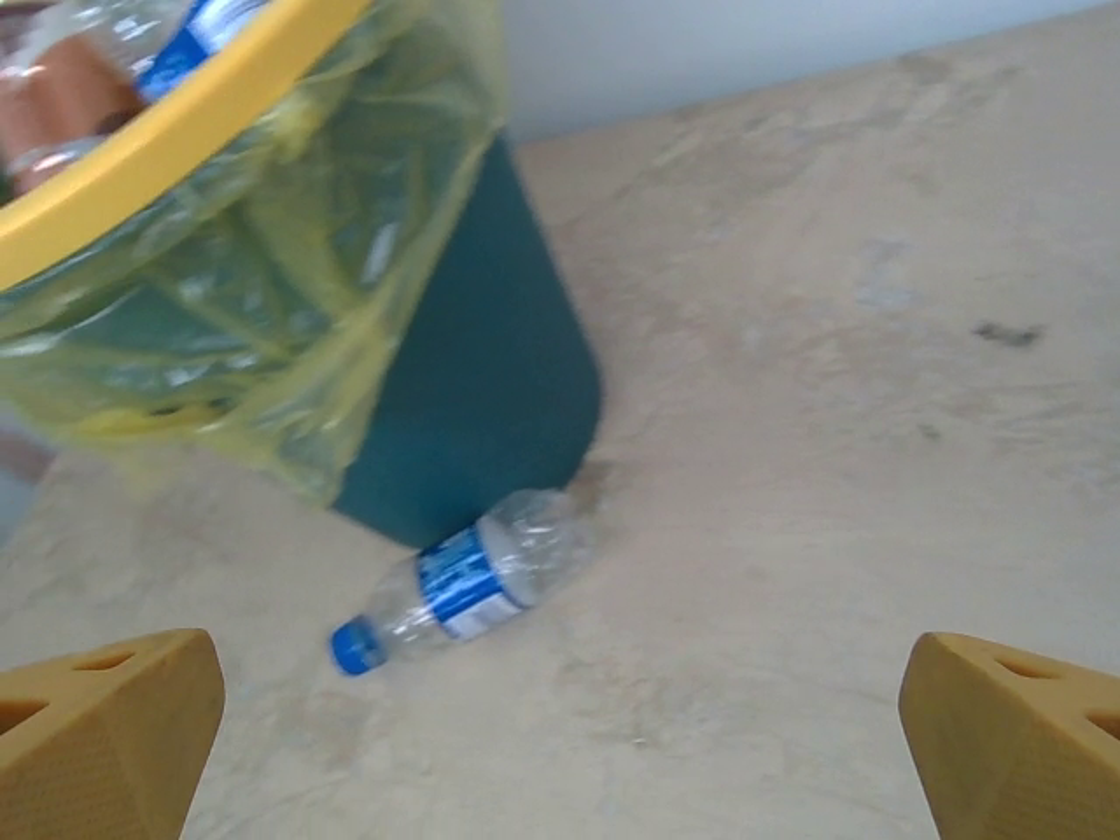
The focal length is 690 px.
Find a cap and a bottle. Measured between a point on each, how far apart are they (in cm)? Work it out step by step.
Cap: pixel (356, 648), depth ≈ 38.2 cm
Bottle: pixel (496, 569), depth ≈ 35.4 cm
Offset across the image ≈ 9.5 cm
Depth offset = 38.2 − 35.4 = 2.8 cm
Total distance = √(offset across the image² + depth offset²) = √(9.5² + 2.8²) = 9.9 cm
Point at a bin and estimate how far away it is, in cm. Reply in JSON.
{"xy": [417, 385], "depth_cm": 29.7}
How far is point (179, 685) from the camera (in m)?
0.09
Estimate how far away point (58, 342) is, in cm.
20.1
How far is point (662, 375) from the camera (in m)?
0.45
